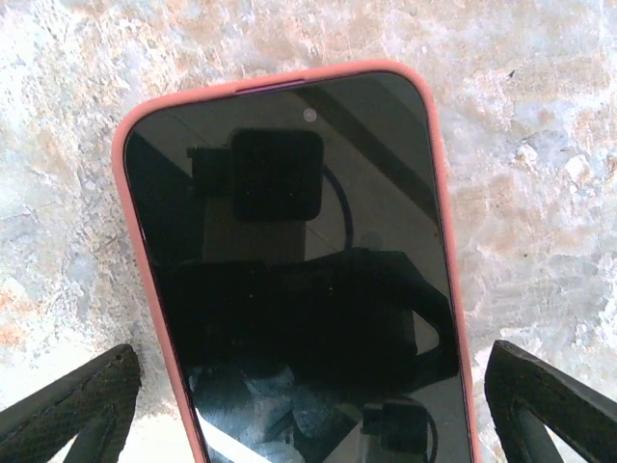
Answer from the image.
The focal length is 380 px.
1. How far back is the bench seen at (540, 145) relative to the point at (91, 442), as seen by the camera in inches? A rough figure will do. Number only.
1
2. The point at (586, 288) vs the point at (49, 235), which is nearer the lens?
point at (49, 235)
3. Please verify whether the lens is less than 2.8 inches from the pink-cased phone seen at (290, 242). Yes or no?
No
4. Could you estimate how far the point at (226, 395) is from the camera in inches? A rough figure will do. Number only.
4
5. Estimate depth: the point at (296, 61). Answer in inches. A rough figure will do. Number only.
4
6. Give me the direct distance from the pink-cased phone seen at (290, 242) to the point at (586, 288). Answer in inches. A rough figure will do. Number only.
4
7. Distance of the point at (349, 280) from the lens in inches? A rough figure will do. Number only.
4
